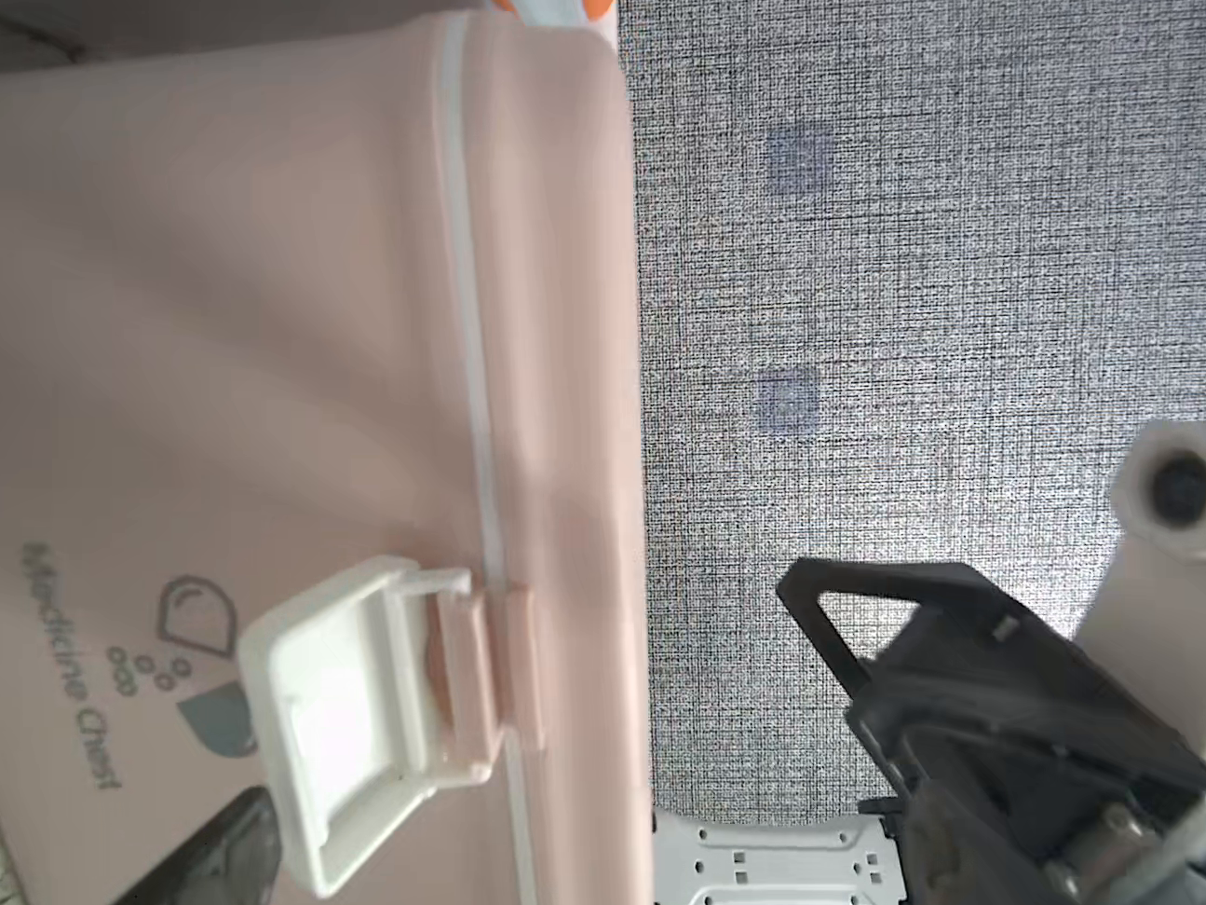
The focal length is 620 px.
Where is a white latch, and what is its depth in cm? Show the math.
Position in the image: (350, 771)
Edges: (347, 570), (401, 822)
Apparent span = sqrt((401 - 347)**2 + (822 - 570)**2) = 258 px
True span ~ 3.8 cm
Depth = focal length * true span / apparent span = 620 * 3.8 / 258 = 9.1 cm
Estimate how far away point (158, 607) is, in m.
0.13
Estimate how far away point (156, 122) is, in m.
0.11
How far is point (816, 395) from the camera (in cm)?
66.9
